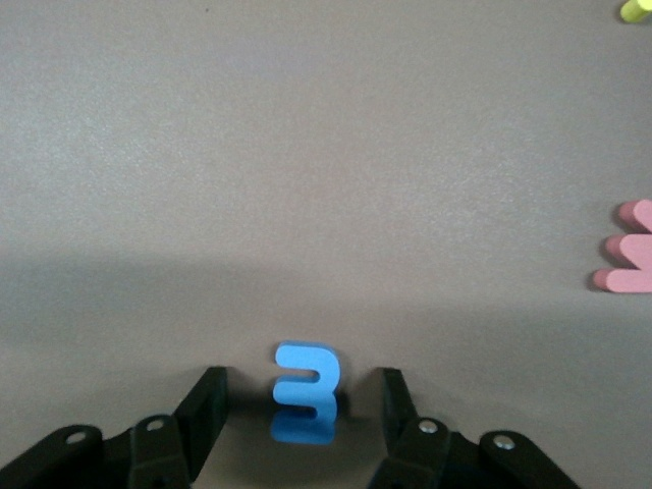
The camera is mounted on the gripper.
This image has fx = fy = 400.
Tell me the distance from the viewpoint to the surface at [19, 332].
15.2 centimeters
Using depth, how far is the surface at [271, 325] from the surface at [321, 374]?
2.6 centimeters
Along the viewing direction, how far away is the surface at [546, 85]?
15.0 centimeters
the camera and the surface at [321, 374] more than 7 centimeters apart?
Yes
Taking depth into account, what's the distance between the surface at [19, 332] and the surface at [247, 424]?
9.5 centimeters
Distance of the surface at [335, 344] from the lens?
15.2 centimeters
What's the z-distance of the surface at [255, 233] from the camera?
15.1 centimeters
